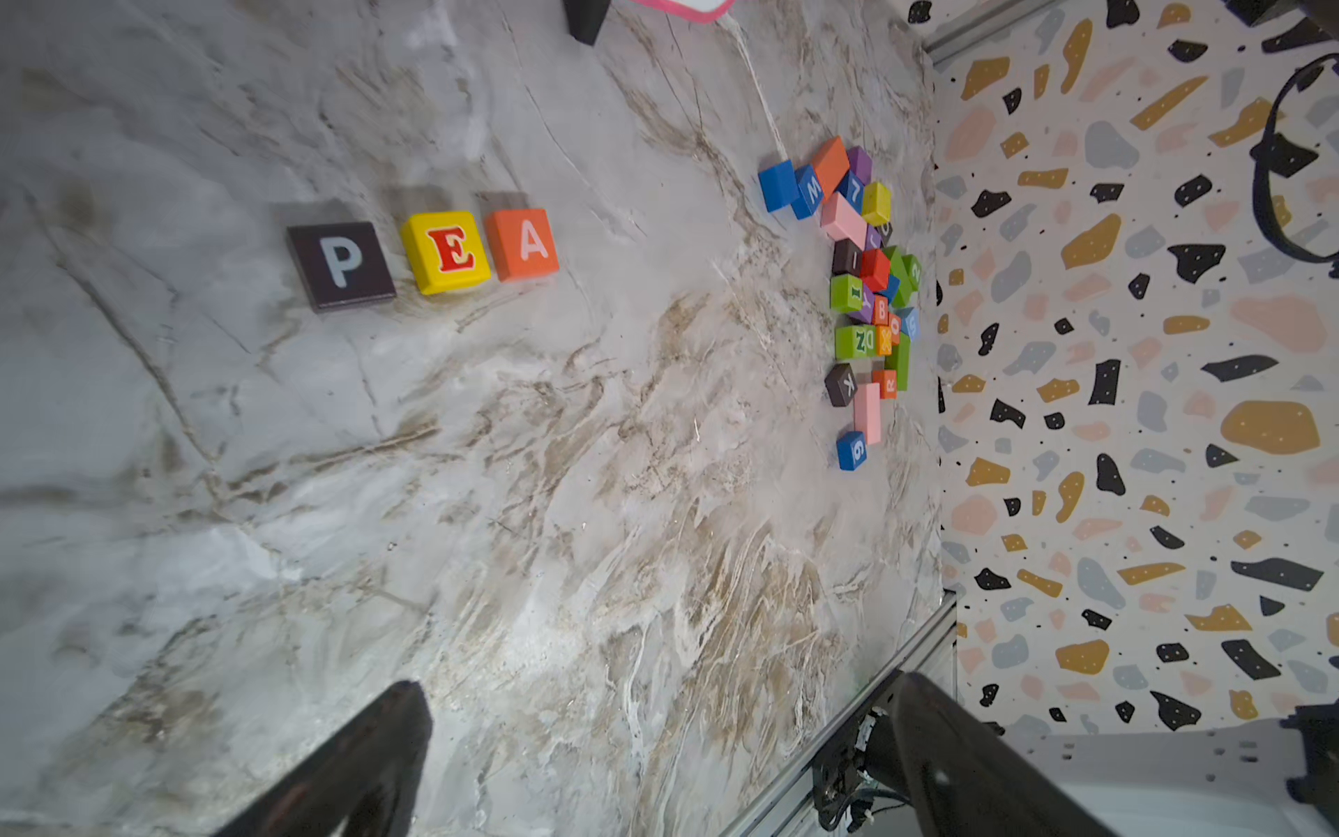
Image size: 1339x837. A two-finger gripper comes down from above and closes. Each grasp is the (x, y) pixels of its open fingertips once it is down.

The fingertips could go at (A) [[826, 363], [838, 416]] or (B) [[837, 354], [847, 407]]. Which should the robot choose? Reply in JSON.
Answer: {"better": "A", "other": "blocked"}

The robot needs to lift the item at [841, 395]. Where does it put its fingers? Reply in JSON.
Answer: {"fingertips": [[826, 356], [845, 414]]}

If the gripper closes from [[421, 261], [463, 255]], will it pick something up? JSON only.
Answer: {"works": false, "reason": "too_narrow"}

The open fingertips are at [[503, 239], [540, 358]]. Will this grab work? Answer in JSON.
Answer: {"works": false, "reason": "misses"}

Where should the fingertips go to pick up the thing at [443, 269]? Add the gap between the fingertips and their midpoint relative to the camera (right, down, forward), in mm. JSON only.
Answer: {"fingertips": [[385, 266], [493, 250]], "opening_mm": 51, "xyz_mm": [-104, -78, 222]}

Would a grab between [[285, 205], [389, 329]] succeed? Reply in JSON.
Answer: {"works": true}

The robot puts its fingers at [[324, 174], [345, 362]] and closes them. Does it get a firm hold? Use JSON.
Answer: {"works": true}

